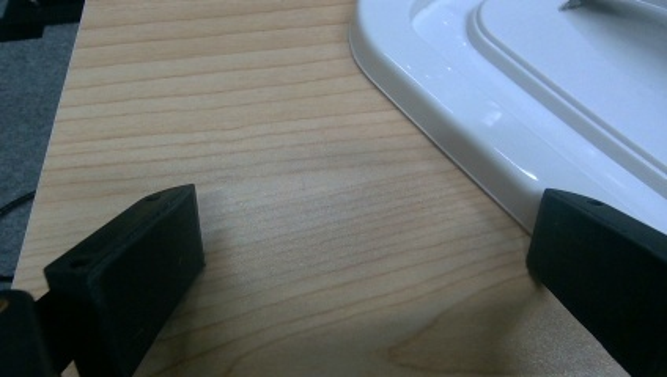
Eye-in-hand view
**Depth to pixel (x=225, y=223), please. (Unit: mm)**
Roughly 105 millimetres from the viewpoint.

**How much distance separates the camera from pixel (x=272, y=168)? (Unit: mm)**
Pixel (x=272, y=168) sits about 112 millimetres away.

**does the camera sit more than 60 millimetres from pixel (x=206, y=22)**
yep

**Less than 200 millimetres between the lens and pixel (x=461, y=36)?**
yep

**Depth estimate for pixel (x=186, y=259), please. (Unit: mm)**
That's 79 millimetres.

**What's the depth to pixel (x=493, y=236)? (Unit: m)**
That's 0.10 metres.

